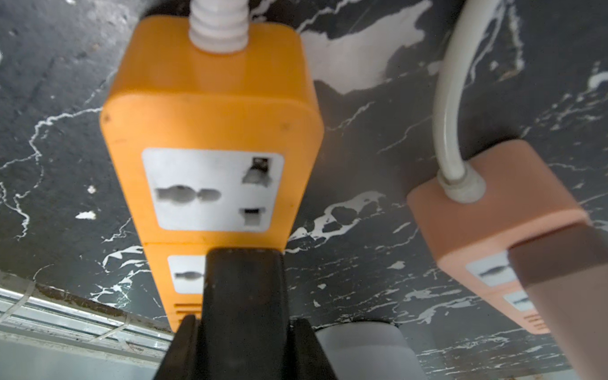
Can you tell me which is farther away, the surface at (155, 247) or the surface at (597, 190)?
surface at (597, 190)
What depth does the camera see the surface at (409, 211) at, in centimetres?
16.3
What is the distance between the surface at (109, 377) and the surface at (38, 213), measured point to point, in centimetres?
32.8
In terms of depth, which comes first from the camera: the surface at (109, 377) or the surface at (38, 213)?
surface at (38, 213)
